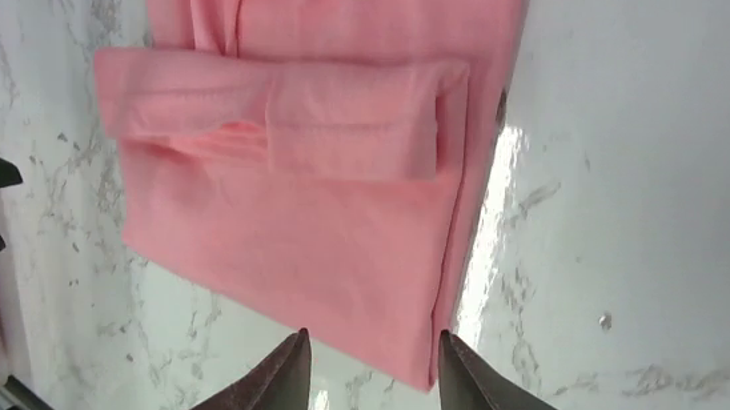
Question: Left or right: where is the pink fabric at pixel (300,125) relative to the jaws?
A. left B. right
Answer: A

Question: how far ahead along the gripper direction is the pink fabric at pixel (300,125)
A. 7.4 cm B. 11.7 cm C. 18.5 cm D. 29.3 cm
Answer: B

